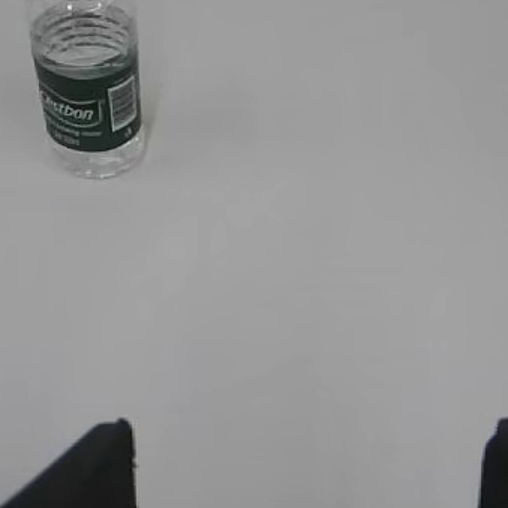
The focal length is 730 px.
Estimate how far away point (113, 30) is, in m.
0.401
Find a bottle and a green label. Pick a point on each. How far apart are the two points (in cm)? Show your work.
Bottle: at (83, 17), depth ≈ 39.0 cm
Green label: at (92, 114), depth ≈ 42.5 cm
Offset in the image plane ≈ 4.3 cm
Depth offset = 42.5 - 39.0 = 3.5 cm
Distance = √(offset in the image plane² + depth offset²) = √(4.3² + 3.5²) = 5.5 cm
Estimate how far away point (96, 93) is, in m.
0.415
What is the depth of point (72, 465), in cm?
9.8
